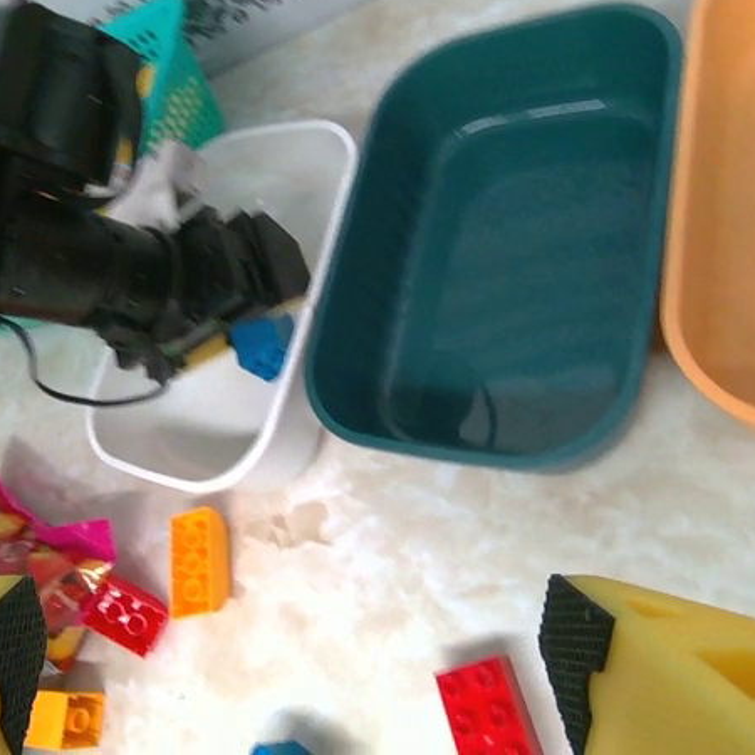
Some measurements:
<question>Considering only the image's vertical axis, to reach the white container at (205, 437), which way does the dark teal container at (510, 269) need to move?</question>
<answer>down</answer>
<question>gripper needs to avoid the white container at (205, 437) — move left or right?</question>
<answer>right</answer>
<question>To end up at the blue lego at (259, 348), should the dark teal container at (510, 269) be nudged left or right?</question>
<answer>left</answer>
